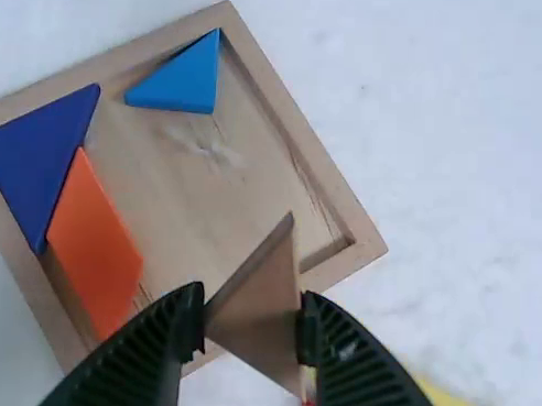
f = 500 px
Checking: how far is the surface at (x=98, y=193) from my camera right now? 17.7 cm
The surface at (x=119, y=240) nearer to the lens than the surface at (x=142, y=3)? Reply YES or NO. YES
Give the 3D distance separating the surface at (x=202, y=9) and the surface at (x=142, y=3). 2.4 cm
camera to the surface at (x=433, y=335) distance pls 19.4 cm
